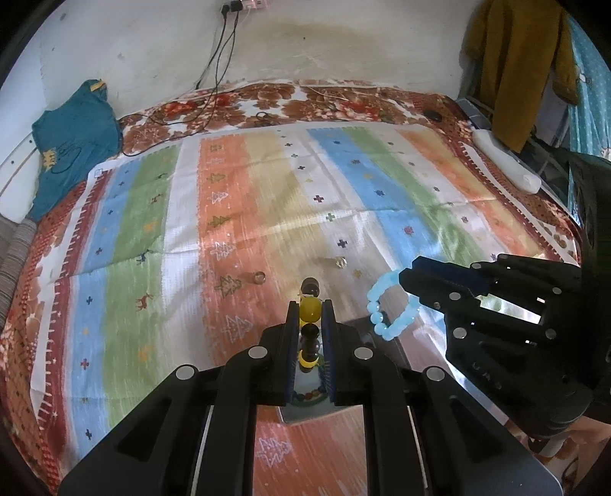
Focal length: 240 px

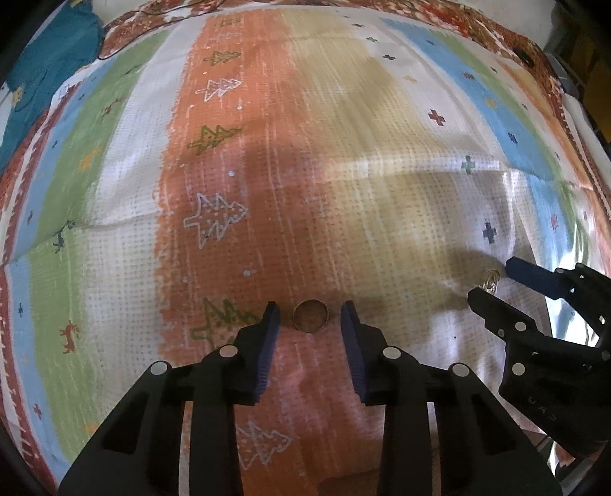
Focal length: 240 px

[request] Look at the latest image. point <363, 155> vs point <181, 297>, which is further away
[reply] Point <363, 155>
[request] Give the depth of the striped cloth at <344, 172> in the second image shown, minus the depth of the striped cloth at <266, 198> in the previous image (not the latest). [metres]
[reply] -0.298 m
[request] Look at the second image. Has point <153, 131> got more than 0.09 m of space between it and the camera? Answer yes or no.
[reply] Yes
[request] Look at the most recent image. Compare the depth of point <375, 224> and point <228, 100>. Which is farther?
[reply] Point <228, 100>
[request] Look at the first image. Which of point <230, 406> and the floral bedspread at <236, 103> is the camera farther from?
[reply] The floral bedspread at <236, 103>
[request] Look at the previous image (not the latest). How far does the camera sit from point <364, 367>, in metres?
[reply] 0.070 m
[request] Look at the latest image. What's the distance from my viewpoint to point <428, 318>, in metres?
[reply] 0.124 m
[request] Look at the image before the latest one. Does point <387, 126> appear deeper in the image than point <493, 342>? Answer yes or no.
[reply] Yes
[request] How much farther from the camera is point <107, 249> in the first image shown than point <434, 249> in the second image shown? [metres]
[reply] 0.195 m
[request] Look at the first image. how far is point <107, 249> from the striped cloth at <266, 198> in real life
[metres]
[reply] 0.342 m
